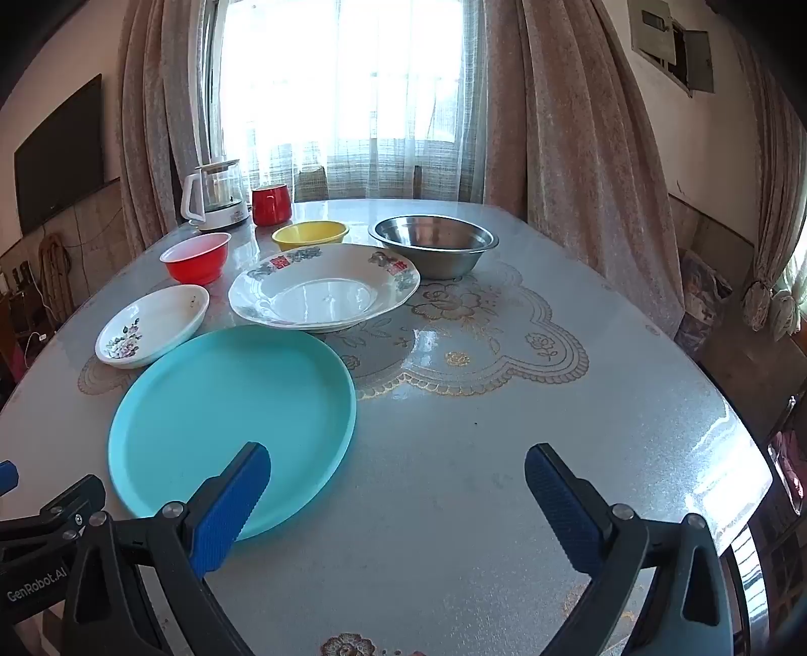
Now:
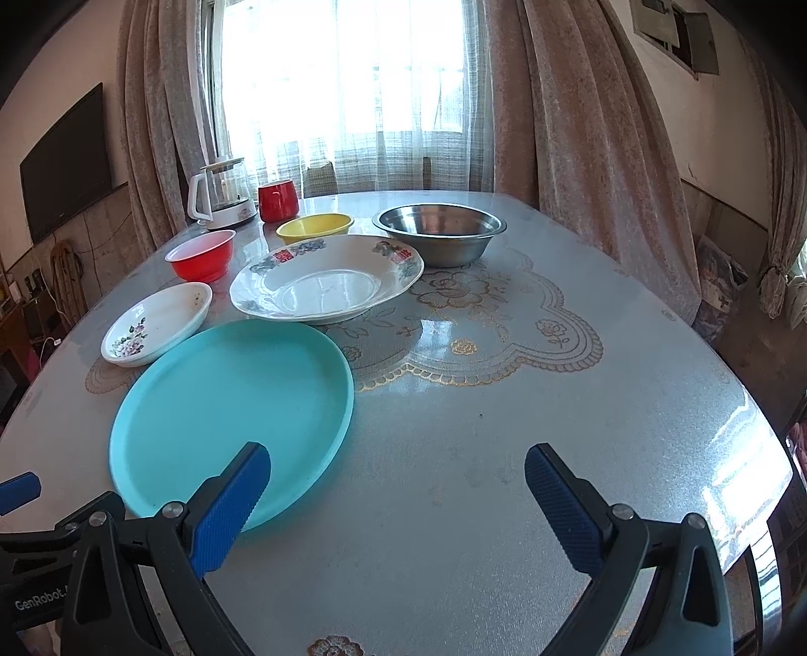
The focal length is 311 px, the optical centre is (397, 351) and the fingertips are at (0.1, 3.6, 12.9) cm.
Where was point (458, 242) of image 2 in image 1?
[452, 256]
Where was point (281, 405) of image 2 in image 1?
[283, 411]
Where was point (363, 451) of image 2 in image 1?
[365, 457]
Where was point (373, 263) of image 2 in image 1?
[369, 273]
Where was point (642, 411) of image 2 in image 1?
[626, 421]
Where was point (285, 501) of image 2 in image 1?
[290, 508]
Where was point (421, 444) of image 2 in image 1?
[421, 451]
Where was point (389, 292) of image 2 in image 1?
[386, 304]
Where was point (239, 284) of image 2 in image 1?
[237, 289]
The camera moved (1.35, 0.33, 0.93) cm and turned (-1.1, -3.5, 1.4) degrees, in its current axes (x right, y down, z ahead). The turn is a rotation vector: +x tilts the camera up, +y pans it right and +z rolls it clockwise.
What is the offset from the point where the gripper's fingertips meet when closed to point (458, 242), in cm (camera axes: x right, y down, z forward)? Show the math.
Same point in image 1: (452, 256)
Lens distortion: too large to triangulate
Depth: about 32.5 cm
Right of the camera: about 6.8 cm
Down from the camera: about -12.0 cm
Offset = (right, down, depth) - fingertips = (6.8, -12.0, 32.5) - (0.1, 3.6, 12.9) = (6.7, -15.6, 19.6) cm
If I closed now, would that point be between the fingertips? no
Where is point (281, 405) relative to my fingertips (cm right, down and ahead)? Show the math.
Same point in image 1: (283, 411)
Lens distortion: small
Without the rotation = (283, 411) rotated by (1.1, 3.5, -1.4) degrees = (306, 406)
Shift in x = 306 - 281 = 25 px
Pixels from centre = 306 - 397 = -91 px
Depth = (focal length * move right - pixels from centre * move ahead) / shift = (311 * 1.35 - (-91) * 0.93) / 25 = (419.85 - (-84.63)) / 25 = 504.48 / 25 = 20.2 cm
Right of the camera: about -8.0 cm
Down from the camera: about 3.7 cm
Offset = (right, down, depth) - fingertips = (-8.0, 3.7, 20.2) - (0.1, 3.6, 12.9) = (-8.1, 0.1, 7.3) cm
If I closed now, would that point be between the fingertips? no
